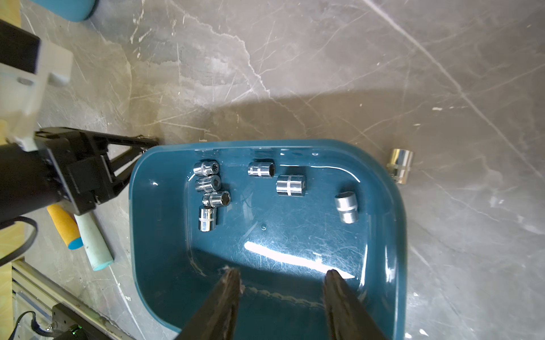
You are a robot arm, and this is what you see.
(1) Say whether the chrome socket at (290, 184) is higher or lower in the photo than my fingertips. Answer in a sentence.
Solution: In the photo, the chrome socket at (290, 184) appears higher than the fingertips.
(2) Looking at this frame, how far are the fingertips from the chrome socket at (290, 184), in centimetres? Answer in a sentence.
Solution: The gap between the jaw tips and the chrome socket at (290, 184) is about 9.6 centimetres.
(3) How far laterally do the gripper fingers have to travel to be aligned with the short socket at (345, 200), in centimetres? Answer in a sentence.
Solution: Compared with the fingertips, the short socket at (345, 200) sits off to the side by 5.9 centimetres to the right.
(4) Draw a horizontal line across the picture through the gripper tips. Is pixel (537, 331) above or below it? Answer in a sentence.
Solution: In the picture, pixel (537, 331) is below the gripper tips.
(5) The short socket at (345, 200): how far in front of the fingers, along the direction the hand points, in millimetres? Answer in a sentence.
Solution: Along the gripper's pointing direction, the short socket at (345, 200) lies ahead of the fingertips by 76 millimetres.
